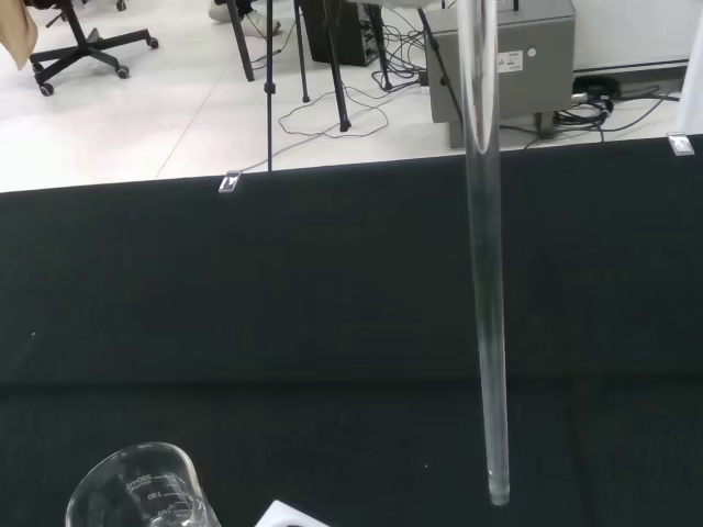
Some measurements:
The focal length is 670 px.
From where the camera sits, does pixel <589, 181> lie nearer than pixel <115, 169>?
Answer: Yes.
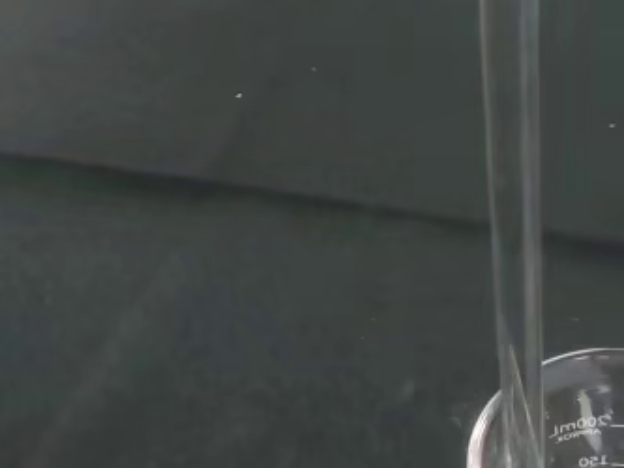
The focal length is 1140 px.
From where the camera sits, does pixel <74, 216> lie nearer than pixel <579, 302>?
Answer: No.
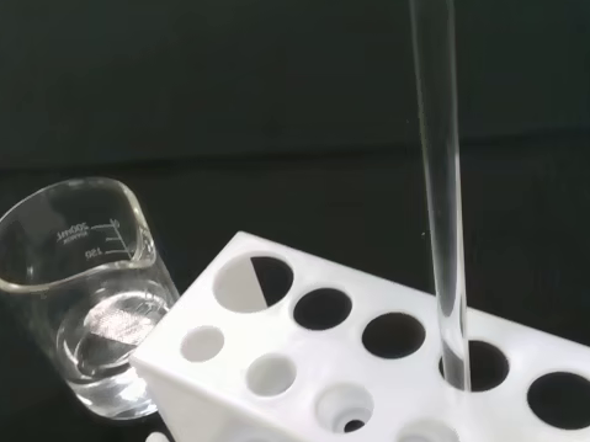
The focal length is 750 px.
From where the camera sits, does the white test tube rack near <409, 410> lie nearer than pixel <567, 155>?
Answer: Yes.
